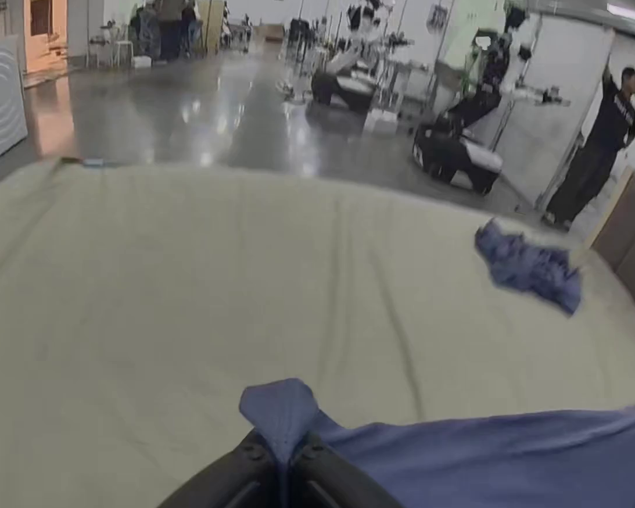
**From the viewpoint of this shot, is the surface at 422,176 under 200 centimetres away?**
No

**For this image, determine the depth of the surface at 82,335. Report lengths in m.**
Around 0.333 metres

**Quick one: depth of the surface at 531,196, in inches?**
Around 102.7 inches

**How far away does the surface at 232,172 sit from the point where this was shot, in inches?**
Around 29.9 inches

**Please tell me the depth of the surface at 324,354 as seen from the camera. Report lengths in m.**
Around 0.409 metres

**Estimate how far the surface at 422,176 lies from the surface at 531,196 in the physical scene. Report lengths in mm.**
Around 1148 millimetres

